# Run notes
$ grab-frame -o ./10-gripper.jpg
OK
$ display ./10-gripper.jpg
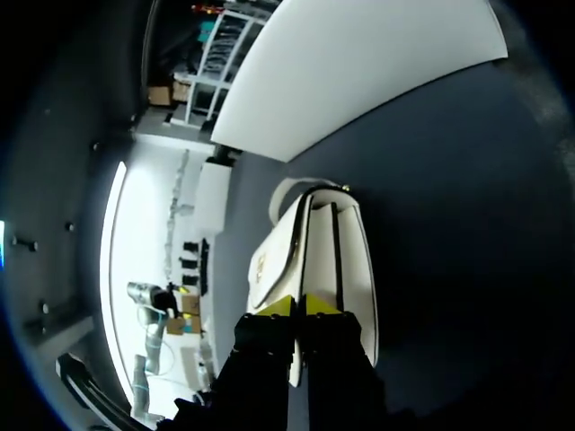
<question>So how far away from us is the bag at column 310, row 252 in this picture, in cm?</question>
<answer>13.0 cm</answer>
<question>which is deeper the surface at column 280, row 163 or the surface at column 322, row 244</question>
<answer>The surface at column 280, row 163</answer>
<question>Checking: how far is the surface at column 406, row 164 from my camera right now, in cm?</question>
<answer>14.2 cm</answer>
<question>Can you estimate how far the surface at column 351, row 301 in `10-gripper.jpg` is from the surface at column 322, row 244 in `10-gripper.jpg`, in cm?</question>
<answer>4.6 cm</answer>
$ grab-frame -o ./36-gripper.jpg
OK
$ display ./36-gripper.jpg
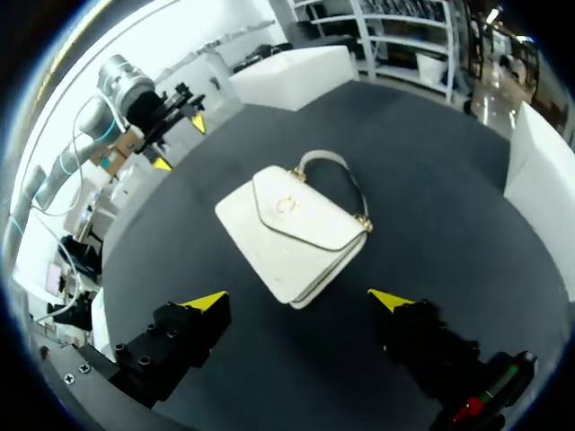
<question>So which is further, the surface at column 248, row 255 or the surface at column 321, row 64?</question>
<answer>The surface at column 321, row 64</answer>
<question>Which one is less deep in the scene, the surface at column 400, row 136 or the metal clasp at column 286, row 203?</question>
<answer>The metal clasp at column 286, row 203</answer>
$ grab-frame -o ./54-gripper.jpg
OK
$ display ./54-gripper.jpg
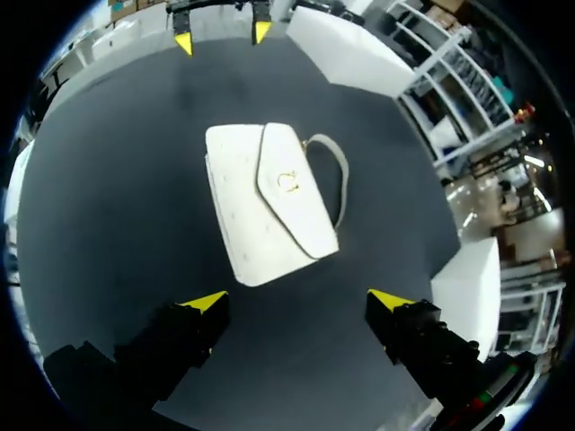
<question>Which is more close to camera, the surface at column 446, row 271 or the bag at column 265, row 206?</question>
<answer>The bag at column 265, row 206</answer>
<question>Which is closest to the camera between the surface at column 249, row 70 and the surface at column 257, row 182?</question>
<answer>The surface at column 257, row 182</answer>
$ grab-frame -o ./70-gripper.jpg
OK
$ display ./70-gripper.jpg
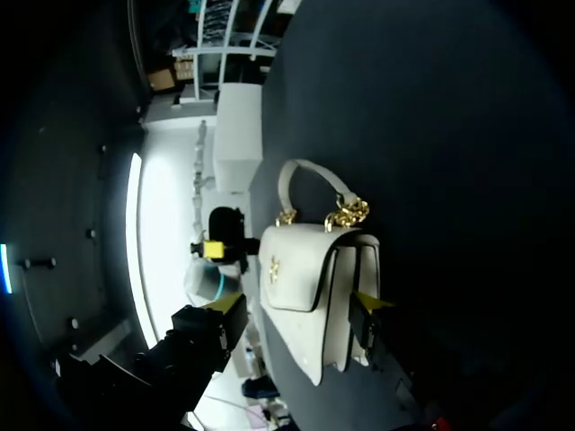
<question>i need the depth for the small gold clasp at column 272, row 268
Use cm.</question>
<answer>20.6 cm</answer>
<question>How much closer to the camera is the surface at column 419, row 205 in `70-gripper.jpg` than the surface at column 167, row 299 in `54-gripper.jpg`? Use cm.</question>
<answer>8.8 cm</answer>
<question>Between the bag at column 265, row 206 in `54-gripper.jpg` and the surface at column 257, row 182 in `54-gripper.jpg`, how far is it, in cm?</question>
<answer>2.9 cm</answer>
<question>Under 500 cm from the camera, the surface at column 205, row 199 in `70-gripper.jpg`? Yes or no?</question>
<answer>Yes</answer>
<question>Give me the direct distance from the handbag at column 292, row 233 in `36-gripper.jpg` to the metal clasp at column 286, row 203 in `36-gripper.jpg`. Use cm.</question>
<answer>4.9 cm</answer>
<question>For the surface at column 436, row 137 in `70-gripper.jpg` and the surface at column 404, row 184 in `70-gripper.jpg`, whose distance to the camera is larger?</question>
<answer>The surface at column 404, row 184 in `70-gripper.jpg`</answer>
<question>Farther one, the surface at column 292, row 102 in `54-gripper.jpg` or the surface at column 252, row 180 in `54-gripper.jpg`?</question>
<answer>The surface at column 292, row 102 in `54-gripper.jpg`</answer>
